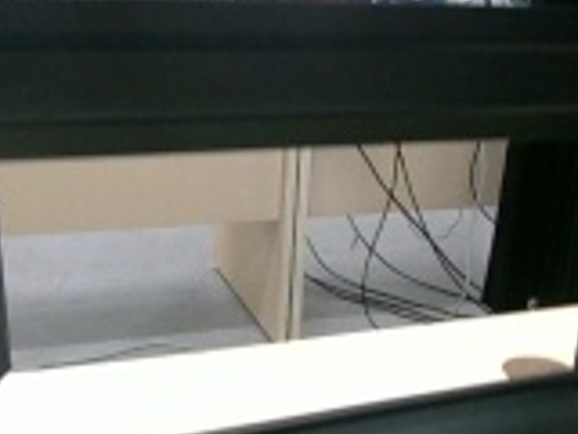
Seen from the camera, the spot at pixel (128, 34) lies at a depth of 11.4 inches.
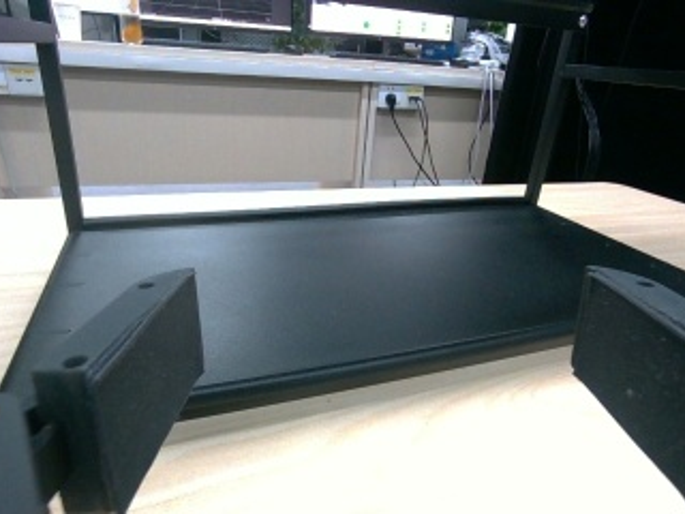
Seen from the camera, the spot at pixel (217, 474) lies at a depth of 5.4 inches.
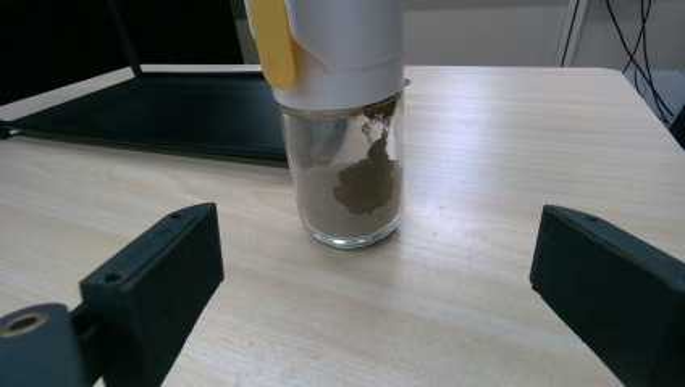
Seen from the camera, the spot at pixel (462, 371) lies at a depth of 4.9 inches.
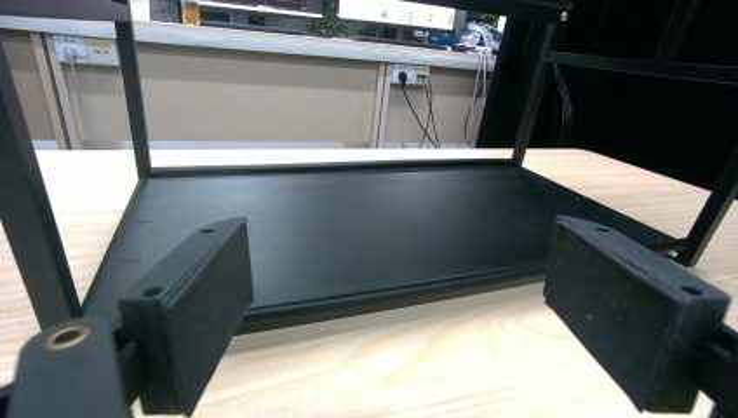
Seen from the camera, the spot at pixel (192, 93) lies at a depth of 49.3 inches.
